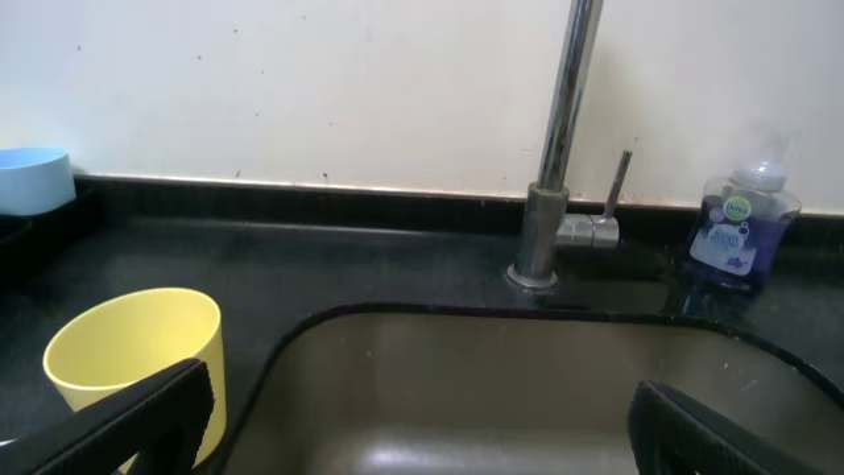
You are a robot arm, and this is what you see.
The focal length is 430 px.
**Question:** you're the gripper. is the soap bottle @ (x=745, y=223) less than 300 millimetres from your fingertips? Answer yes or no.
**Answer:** No

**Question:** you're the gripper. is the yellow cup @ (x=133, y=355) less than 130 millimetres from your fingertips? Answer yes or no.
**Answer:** No

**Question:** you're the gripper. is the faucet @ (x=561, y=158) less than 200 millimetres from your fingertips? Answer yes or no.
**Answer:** No

